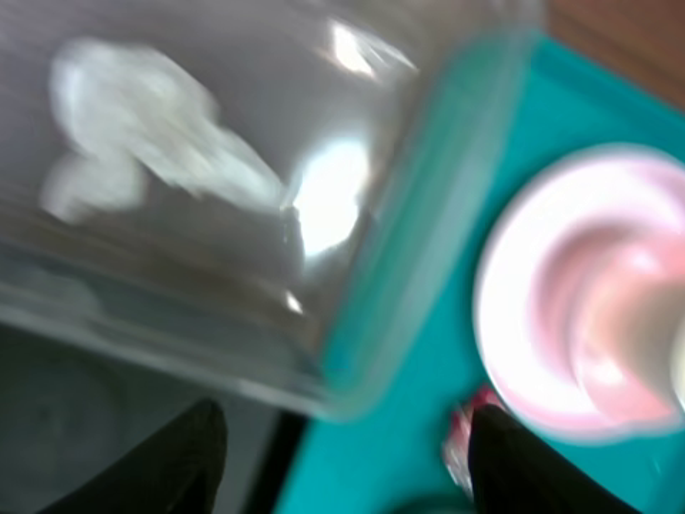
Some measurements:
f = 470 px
Of the point at column 83, row 152 and the point at column 611, row 43, which sits deeper in the scene? -> point at column 611, row 43
Let me know whether the plate located at column 535, row 314 is farther from the camera than 20 in. -> no
The point at column 368, row 197 and the plate located at column 535, row 314: distance in inches? Roughly is fine. -> 5
Using depth, how far is the point at column 517, row 260 from the point at column 49, row 416 in inches? Roughly is fine. -> 11
Tell me the distance from the viewpoint to the point at column 534, row 307. (Unit: inches) Roughly is fine. -> 12
How far into the scene is the point at column 517, row 260, counting from the camera in inches? Roughly is fine. -> 11
Depth to the point at column 368, row 197, please. (Unit: inches) Roughly is fine. -> 11
